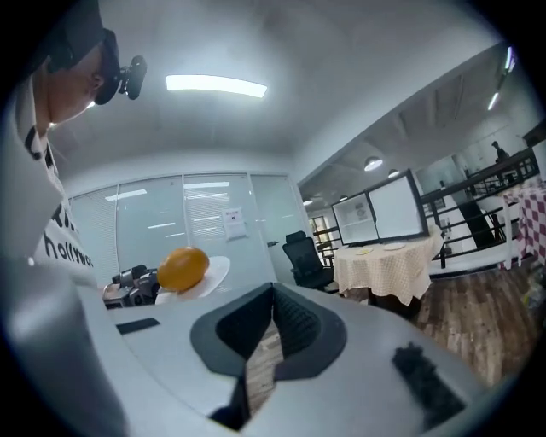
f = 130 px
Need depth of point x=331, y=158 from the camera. 2020 millimetres
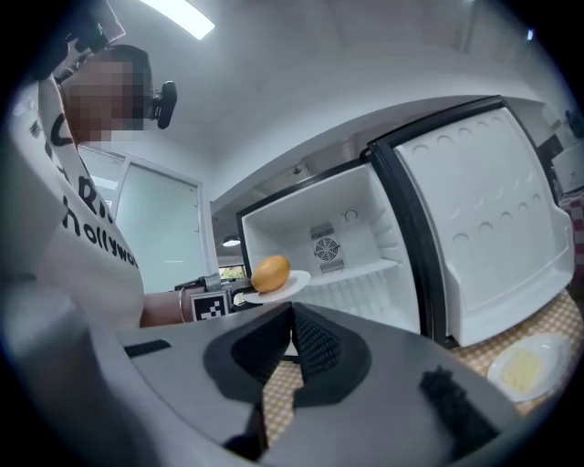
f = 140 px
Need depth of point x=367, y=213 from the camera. 436 millimetres
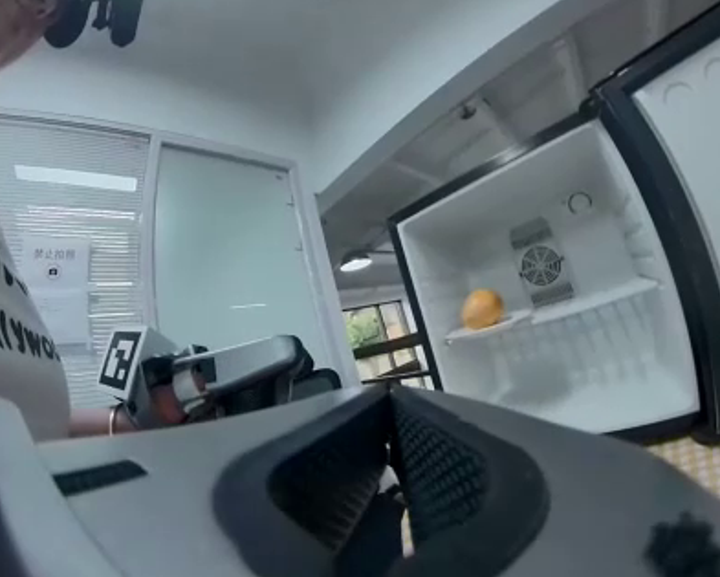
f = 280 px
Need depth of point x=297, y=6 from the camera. 1533 millimetres
